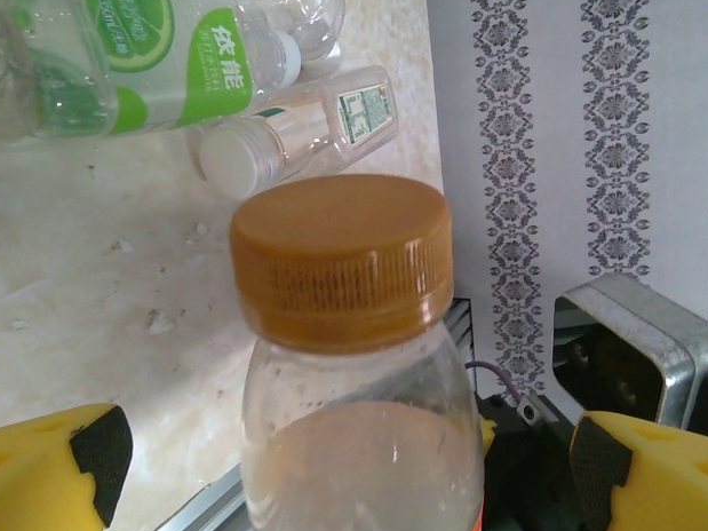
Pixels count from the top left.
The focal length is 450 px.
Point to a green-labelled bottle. (150, 44)
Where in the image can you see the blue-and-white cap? blue-and-white cap not found
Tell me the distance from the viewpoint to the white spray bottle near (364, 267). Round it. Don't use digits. no white spray bottle in this image
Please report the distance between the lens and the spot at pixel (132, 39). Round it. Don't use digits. fifteen centimetres
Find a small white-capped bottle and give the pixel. (288, 132)
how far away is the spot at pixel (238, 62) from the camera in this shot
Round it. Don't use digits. twenty centimetres
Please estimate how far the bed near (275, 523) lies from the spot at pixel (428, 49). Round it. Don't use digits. not in the image
